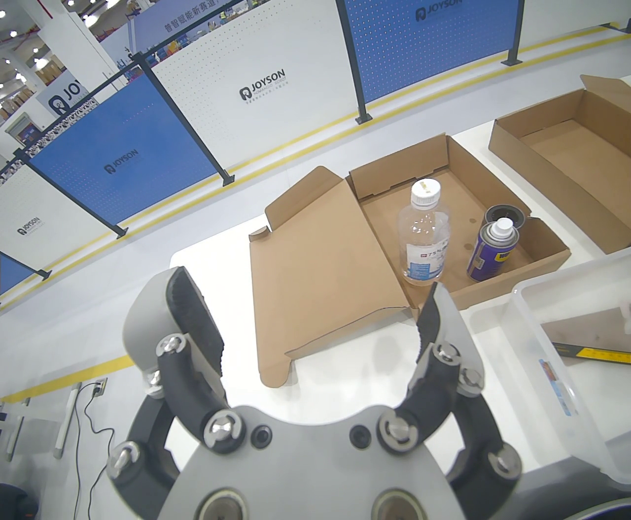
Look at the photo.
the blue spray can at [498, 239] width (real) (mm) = 44
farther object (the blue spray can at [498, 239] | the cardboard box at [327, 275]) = cardboard box
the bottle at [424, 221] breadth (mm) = 60
